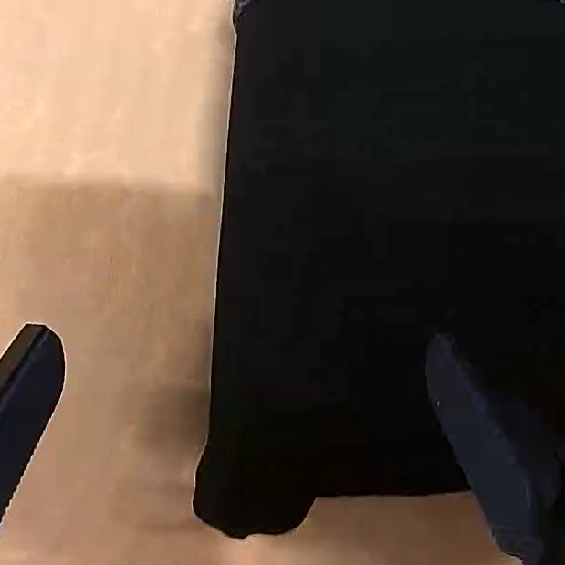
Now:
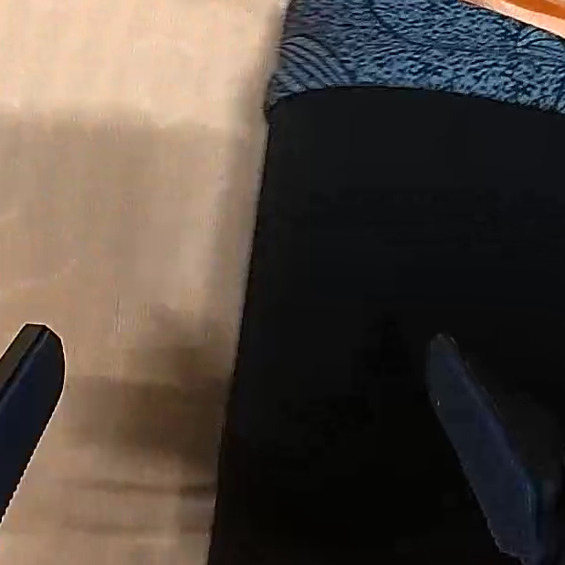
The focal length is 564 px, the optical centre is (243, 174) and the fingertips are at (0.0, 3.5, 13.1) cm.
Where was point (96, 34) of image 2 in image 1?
out of view
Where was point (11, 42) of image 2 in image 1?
[27, 5]
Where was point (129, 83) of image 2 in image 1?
[124, 26]
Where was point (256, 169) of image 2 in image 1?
[229, 76]
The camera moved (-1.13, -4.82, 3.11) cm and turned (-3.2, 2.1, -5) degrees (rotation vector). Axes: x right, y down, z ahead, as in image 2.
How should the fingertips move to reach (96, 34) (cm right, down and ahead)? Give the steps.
Match in image 1: out of view, so can't triangulate
Estimated depth: about 17.7 cm
Right of the camera: about -4.8 cm
Down from the camera: about -4.6 cm
Offset = (right, down, depth) - fingertips = (-4.8, -4.6, 17.7) - (0.0, 3.5, 13.1) = (-4.8, -8.1, 4.6) cm
Is that point where the fingertips would close? no
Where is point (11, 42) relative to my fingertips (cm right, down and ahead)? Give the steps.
Match in image 1: (27, 5)
Lens distortion: too large to triangulate
Estimated depth: about 17.0 cm
Right of the camera: about -7.6 cm
Down from the camera: about -4.3 cm
Offset = (right, down, depth) - fingertips = (-7.6, -4.3, 17.0) - (0.0, 3.5, 13.1) = (-7.6, -7.8, 3.9) cm
Is that point where the fingertips would close? no
